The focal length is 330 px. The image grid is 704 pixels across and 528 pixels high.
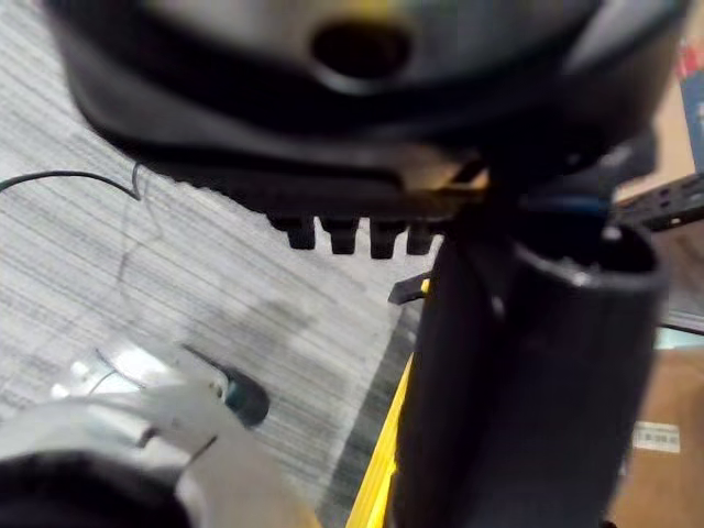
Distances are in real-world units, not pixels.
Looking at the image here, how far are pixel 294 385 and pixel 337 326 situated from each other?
13.9 cm

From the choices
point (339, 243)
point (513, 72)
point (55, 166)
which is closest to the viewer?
point (513, 72)

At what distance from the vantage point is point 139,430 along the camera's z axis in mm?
81

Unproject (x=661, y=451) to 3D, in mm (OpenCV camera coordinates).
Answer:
(325, 182, 358)

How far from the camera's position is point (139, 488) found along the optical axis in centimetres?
6.6

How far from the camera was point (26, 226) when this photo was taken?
0.46 m

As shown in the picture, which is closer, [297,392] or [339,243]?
[339,243]

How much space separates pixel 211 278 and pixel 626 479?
635mm

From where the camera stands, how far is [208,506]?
0.246 ft

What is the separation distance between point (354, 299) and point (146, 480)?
2.059ft

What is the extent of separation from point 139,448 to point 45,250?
0.57 m

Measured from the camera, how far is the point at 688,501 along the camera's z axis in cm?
31.7

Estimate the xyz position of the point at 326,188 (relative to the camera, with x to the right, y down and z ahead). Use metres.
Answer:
(-0.007, -0.018, 0.060)

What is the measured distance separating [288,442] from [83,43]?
0.63m

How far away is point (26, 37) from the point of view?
48.9cm

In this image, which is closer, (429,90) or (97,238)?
(429,90)

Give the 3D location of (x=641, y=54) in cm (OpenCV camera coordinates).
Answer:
(3.4, -2.9, 4.0)

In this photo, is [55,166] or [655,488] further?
[55,166]

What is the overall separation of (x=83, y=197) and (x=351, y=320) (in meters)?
0.49

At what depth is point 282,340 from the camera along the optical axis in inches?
23.82

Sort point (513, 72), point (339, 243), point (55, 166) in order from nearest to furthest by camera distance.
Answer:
point (513, 72)
point (339, 243)
point (55, 166)

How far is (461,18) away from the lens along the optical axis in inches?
1.50

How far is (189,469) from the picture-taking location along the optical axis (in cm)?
8.0
